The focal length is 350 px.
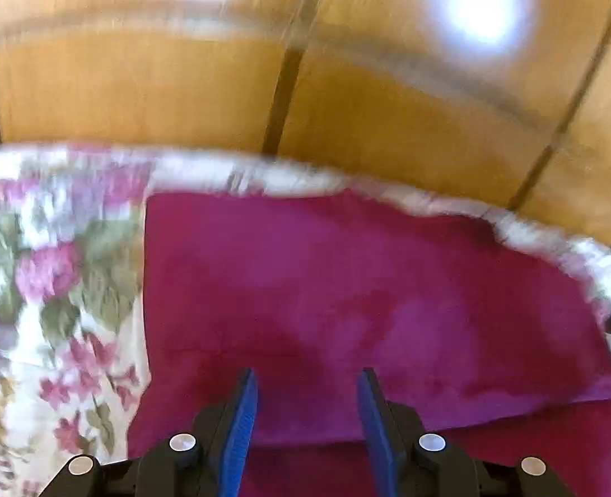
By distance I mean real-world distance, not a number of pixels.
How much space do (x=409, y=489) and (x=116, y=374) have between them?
6.53 inches

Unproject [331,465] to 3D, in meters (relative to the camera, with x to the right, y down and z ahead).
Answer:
(0.012, 0.101, 0.139)

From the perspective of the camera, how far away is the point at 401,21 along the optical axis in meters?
0.310

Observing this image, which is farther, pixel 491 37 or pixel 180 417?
pixel 491 37

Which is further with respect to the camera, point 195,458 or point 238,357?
point 238,357

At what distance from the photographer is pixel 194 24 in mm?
297

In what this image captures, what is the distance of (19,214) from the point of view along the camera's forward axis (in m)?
0.212

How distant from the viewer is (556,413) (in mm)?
196

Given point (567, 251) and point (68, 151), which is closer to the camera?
point (68, 151)

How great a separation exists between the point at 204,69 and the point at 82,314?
0.931 feet

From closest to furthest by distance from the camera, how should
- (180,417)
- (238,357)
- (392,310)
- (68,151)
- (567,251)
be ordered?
(180,417)
(238,357)
(392,310)
(68,151)
(567,251)

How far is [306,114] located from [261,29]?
0.115 metres

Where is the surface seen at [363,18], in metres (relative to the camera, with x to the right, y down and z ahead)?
(0.060, -0.249, 0.309)

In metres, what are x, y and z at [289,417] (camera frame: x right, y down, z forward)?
(-0.007, 0.075, 0.142)

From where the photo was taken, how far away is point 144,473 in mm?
58

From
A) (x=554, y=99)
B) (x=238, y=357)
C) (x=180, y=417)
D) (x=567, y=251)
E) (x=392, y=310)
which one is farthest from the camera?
(x=567, y=251)

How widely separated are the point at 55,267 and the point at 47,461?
13.0cm

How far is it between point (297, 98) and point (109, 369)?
331mm

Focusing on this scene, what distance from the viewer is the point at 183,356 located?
138 millimetres

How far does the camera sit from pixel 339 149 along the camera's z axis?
42.0cm

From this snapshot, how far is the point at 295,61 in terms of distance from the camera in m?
0.340

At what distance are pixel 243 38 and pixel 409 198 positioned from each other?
0.827ft

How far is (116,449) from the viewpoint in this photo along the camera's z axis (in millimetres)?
132
